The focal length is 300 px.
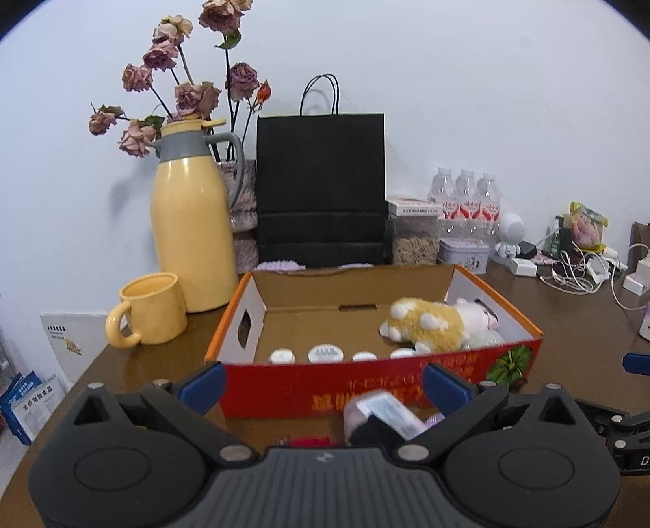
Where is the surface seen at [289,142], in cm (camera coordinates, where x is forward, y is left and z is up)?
(52.9, 6.8, 29.0)

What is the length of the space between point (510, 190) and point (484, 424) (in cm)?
79.9

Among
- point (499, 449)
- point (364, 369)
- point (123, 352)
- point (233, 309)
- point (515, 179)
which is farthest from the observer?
point (515, 179)

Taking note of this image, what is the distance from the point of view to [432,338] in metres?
0.304

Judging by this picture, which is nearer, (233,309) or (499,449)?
(499,449)

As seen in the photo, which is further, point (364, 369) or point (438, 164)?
point (438, 164)

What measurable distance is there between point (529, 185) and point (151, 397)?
0.900 metres

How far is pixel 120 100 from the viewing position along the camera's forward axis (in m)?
0.536

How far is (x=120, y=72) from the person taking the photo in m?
0.500

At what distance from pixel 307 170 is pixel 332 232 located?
0.134 m

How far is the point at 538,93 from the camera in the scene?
0.536 metres

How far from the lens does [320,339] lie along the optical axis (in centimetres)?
39.4

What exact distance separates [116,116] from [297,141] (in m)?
0.397

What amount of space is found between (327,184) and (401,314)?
0.325 metres

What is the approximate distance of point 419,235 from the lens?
0.591 meters

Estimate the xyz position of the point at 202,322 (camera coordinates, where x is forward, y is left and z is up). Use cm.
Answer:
(43.9, 18.9, -4.5)

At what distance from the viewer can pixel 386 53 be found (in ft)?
1.731

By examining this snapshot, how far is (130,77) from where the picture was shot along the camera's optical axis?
0.367 meters

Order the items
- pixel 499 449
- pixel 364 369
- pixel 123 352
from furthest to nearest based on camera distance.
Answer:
pixel 123 352, pixel 364 369, pixel 499 449

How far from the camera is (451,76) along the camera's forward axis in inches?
21.44

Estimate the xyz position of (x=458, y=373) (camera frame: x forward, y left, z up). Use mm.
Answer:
(252, -122, -74)

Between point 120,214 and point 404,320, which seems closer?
point 404,320

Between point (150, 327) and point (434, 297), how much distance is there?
0.435 m
